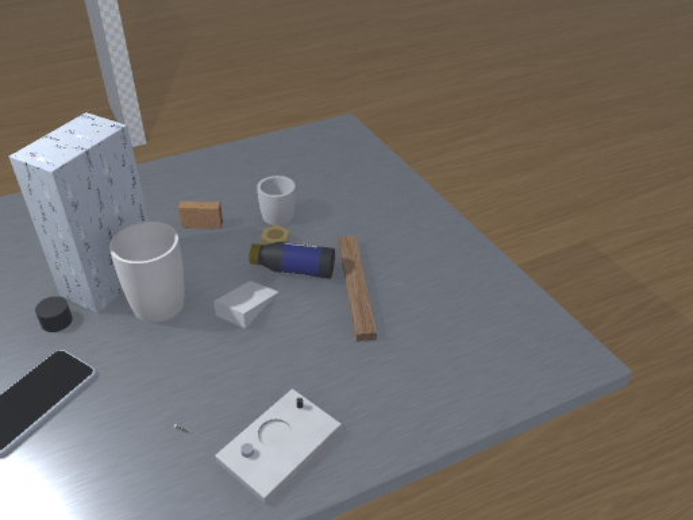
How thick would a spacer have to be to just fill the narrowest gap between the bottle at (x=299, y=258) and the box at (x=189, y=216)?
9 cm

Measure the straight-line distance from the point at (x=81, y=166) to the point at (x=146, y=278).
15 cm

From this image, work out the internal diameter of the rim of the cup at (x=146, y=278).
8 cm

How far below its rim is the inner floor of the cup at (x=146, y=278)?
11 cm

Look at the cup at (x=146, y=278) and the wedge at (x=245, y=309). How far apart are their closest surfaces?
5 cm

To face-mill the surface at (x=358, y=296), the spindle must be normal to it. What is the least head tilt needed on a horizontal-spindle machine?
89°

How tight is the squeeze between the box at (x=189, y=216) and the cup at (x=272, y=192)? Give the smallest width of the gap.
6 cm

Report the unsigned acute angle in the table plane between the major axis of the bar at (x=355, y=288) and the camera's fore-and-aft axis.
8°

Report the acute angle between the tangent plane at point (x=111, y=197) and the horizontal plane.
90°

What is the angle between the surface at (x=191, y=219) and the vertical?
0°

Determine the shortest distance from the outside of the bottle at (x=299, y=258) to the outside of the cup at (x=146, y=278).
10 cm

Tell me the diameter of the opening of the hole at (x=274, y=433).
4 cm

